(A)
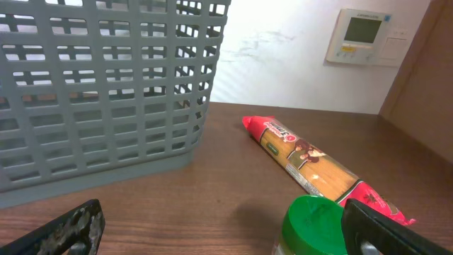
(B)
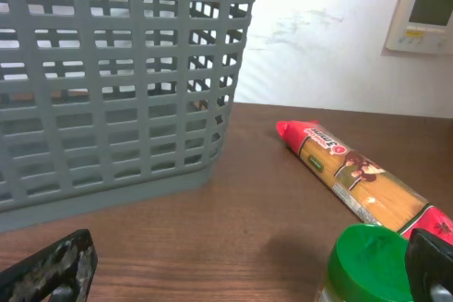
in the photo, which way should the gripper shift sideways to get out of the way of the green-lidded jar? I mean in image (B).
left

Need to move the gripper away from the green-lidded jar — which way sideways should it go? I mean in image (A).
left

